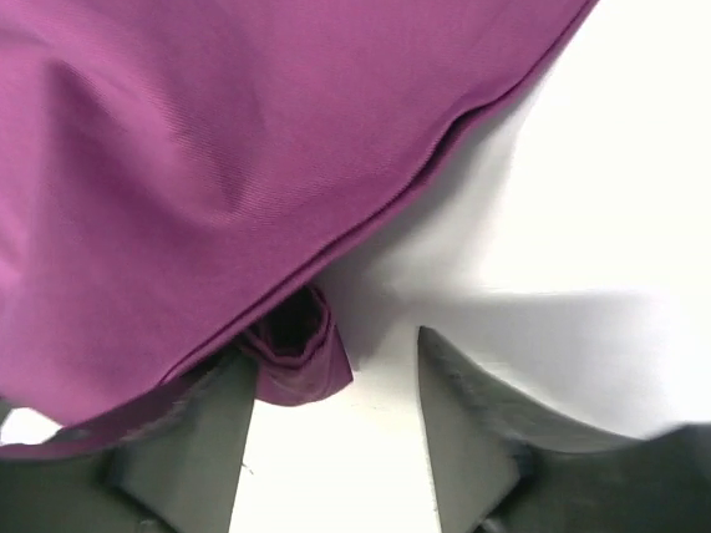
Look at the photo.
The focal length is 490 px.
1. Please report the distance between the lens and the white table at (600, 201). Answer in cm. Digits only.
11.9
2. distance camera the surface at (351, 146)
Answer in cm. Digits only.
13.6
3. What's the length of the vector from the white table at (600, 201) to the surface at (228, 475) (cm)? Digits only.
11.1
